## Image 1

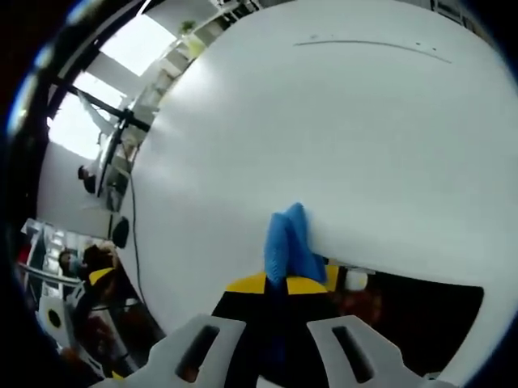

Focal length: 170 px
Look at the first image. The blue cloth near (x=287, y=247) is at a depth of 113 millimeters.
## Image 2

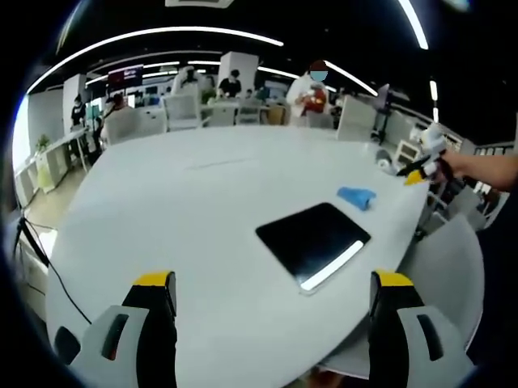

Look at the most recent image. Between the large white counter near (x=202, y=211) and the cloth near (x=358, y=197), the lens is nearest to the large white counter.
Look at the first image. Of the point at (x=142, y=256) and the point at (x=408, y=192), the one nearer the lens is the point at (x=408, y=192).
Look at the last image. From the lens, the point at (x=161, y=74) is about 3260 millimeters away.
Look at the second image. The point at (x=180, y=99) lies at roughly 1450 millimeters from the camera.
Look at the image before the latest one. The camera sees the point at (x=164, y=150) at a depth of 315 millimeters.
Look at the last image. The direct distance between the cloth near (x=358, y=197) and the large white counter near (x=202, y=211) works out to 421 millimeters.
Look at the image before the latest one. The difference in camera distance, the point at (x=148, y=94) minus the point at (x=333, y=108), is 2603 millimeters.
